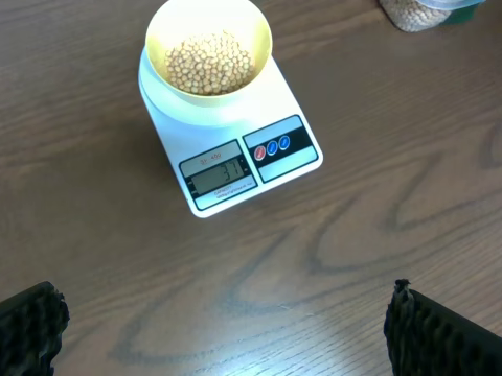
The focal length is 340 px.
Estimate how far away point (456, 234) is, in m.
0.360
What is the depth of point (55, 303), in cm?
9.3
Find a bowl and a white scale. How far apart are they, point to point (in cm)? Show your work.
Bowl: pixel (186, 19), depth ~ 34.4 cm
White scale: pixel (242, 147), depth ~ 35.7 cm
Offset in the image plane ~ 14.2 cm
Depth offset = 35.7 - 34.4 = 1.3 cm
Distance = sqrt(offset in the image plane**2 + depth offset**2) = sqrt(14.2**2 + 1.3**2) = 14.3 cm
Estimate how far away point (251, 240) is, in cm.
35.4
